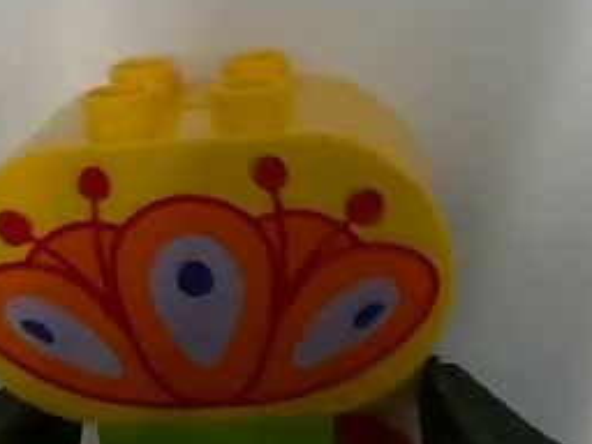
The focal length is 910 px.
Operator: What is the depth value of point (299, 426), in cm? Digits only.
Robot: 11.6
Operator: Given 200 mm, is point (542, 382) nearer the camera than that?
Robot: yes
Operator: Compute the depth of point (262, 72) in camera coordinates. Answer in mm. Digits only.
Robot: 121
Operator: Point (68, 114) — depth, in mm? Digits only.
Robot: 118
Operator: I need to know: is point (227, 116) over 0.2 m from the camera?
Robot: no
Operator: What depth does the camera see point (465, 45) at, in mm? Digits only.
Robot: 131
